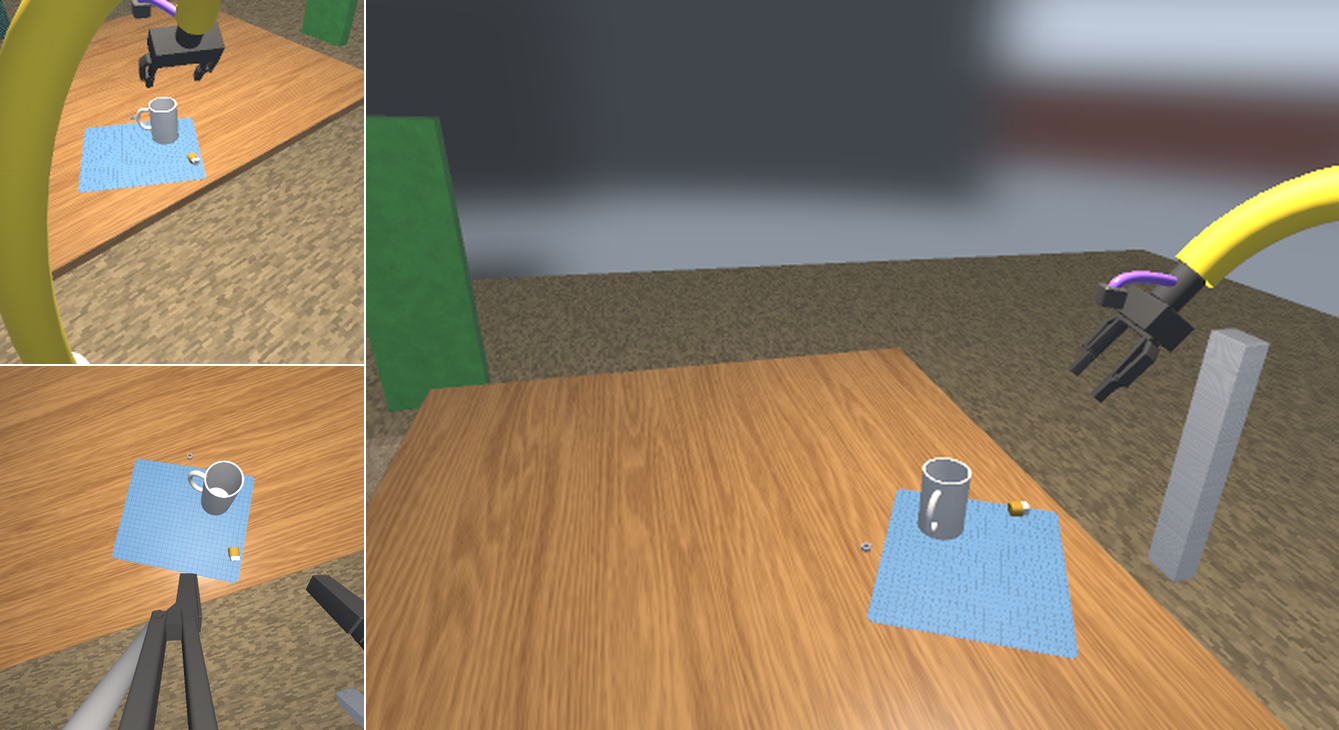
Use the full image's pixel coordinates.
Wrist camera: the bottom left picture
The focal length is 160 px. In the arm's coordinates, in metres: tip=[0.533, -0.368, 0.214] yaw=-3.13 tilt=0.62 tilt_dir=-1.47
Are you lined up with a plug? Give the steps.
Plug: at (234, 553)
Where the gripper would land, going straight down: (211, 572)
Error right in the picture ~ 0.047 m
Error up in the picture ~ 0.041 m
Picture right, in the arm's axes = (cos(yaw), sin(yaw)) = (cos(-3.13), sin(-3.13)) = (-1.000, -0.012)
Picture up, in the arm's axes = (-sin(yaw), cos(yaw)) = (0.012, -1.000)
Move = error right * picture right + error up * picture up = 0.047 * (-1.000, -0.012) + 0.041 * (0.012, -1.000) = (-0.047, -0.042) m
New position = tip + move = (0.533, -0.368) + (-0.047, -0.042) = (0.486, -0.410) m
Length of the move = sqrt((-0.047)**2 + (-0.042)**2) = 0.063 m
Lined up (within 0.02 m)? 0.063 >= 0.02, so no
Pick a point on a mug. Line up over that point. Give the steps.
Mug: at (219, 483)
Where the gripper would land, going straight down: (211, 572)
Error right in the picture ~ 0.017 m
Error up in the picture ~ 0.197 m
Picture right, in the arm's axes = (cos(yaw), sin(yaw)) = (cos(-3.13), sin(-3.13)) = (-1.000, -0.012)
Picture up, in the arm's axes = (-sin(yaw), cos(yaw)) = (0.012, -1.000)
Move = error right * picture right + error up * picture up = 0.017 * (-1.000, -0.012) + 0.197 * (0.012, -1.000) = (-0.015, -0.197) m
New position = tip + move = (0.533, -0.368) + (-0.015, -0.197) = (0.518, -0.565) m
Length of the move = sqrt((-0.015)**2 + (-0.197)**2) = 0.198 m
Already lined up (within 0.02 m)? 0.198 >= 0.02, so no
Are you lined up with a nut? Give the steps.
Nut: at (189, 455)
Where the gripper would land, going straight down: (211, 572)
Error right in the picture ~ -0.051 m
Error up in the picture ~ 0.283 m
Picture right, in the arm's axes = (cos(yaw), sin(yaw)) = (cos(-3.13), sin(-3.13)) = (-1.000, -0.012)
Picture up, in the arm's axes = (-sin(yaw), cos(yaw)) = (0.012, -1.000)
Move = error right * picture right + error up * picture up = -0.051 * (-1.000, -0.012) + 0.283 * (0.012, -1.000) = (0.054, -0.282) m
New position = tip + move = (0.533, -0.368) + (0.054, -0.282) = (0.587, -0.650) m
Length of the move = sqrt(0.054**2 + (-0.282)**2) = 0.287 m
Lined up (within 0.02 m)? 0.287 >= 0.02, so no
